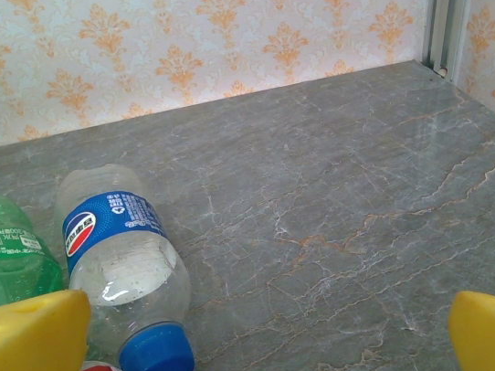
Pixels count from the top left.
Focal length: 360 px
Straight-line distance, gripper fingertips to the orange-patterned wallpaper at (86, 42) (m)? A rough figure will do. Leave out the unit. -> 0.45
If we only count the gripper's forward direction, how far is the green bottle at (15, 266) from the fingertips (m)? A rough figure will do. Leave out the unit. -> 0.08
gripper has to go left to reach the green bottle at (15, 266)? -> yes
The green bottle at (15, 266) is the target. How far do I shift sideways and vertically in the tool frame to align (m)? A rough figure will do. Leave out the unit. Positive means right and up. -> -0.14, -0.05
